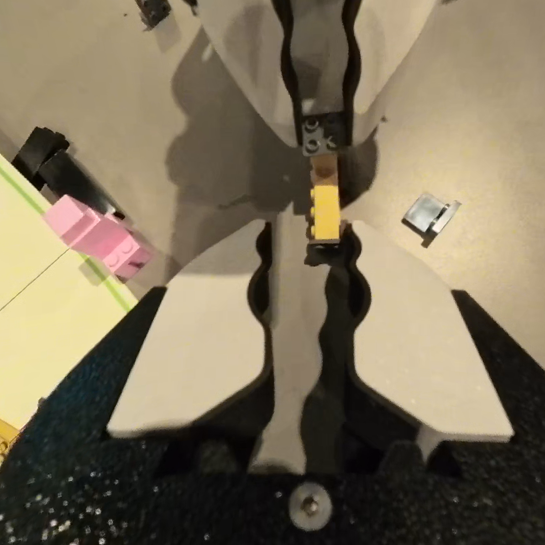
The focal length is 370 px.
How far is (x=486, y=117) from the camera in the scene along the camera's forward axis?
0.16 meters

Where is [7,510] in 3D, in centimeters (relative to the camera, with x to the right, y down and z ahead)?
(-3.7, 3.3, 5.8)

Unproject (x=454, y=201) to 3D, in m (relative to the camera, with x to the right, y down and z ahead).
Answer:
(0.075, -0.029, 0.142)

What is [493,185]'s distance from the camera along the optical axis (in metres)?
0.15

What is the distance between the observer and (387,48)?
10.1cm

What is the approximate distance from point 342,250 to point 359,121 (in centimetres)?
5.8

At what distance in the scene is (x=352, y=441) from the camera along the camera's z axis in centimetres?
14.4

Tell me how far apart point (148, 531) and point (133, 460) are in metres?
0.01

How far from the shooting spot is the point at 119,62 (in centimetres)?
20.5

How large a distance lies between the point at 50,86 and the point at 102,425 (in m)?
0.21

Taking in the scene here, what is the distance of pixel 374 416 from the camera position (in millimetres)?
70

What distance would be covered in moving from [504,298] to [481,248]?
2.2cm

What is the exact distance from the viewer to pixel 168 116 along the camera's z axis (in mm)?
192

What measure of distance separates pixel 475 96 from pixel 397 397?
0.16 metres

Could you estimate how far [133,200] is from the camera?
0.18 meters

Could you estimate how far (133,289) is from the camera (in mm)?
176

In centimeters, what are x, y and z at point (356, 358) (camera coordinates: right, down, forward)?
(1.8, 1.7, 7.6)

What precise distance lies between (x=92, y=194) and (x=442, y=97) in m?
0.17
